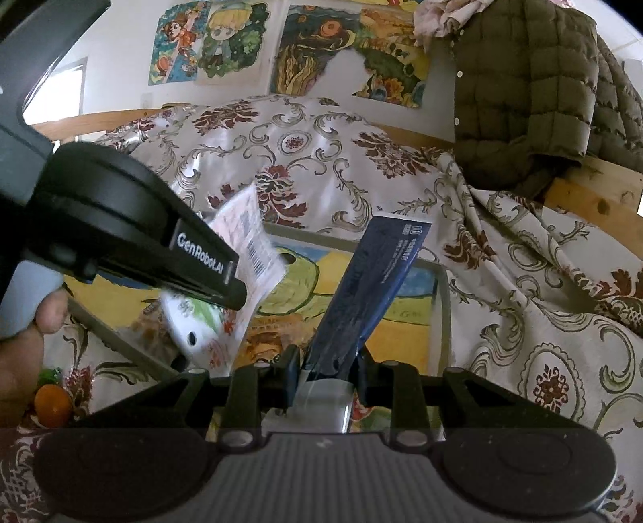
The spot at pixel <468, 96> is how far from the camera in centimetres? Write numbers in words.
fifty-eight centimetres
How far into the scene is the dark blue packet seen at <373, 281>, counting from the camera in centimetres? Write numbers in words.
sixteen centimetres
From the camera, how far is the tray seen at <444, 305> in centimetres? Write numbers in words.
twenty-seven centimetres
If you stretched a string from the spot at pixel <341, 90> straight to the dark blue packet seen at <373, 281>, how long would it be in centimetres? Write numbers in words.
ninety-six centimetres
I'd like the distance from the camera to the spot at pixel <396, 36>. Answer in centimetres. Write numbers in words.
seventy-four centimetres
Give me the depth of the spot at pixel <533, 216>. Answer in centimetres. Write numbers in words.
thirty-seven centimetres
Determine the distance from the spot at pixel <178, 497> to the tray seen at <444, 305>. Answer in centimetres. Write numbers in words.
twenty-seven centimetres
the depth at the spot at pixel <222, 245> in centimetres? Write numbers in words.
eleven centimetres
